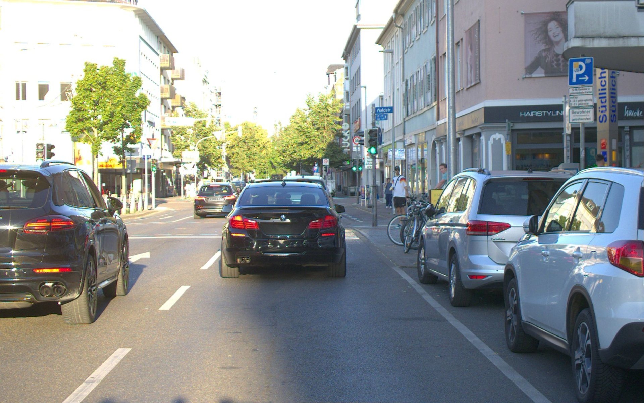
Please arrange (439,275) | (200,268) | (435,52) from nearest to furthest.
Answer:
(439,275)
(200,268)
(435,52)

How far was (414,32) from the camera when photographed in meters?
64.9

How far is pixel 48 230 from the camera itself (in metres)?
10.9

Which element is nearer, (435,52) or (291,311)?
(291,311)

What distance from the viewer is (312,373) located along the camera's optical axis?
29.8ft

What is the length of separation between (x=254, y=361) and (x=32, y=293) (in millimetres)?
2606

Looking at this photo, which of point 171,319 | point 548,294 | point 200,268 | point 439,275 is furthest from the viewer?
point 200,268

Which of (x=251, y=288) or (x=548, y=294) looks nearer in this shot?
(x=548, y=294)

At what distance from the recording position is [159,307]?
13684mm

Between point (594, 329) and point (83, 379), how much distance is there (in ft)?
12.6

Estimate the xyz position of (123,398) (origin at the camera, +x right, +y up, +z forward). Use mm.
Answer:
(-1357, -1382, 7955)

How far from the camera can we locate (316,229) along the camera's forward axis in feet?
53.0

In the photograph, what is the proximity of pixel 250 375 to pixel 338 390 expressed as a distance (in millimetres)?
785

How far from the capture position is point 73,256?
1124 centimetres

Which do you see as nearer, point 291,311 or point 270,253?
point 291,311

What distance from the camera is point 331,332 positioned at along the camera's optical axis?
11415mm

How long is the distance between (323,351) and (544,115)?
28670 millimetres

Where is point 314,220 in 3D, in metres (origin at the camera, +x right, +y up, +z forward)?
(-0.07, -0.32, 16.18)

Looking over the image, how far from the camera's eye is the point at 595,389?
7.52 meters

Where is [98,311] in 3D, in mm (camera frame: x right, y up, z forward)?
(-2273, -1167, 11815)

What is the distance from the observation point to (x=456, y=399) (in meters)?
8.08

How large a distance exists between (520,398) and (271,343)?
3.24 metres

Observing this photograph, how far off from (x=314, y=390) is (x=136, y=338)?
10.3 ft
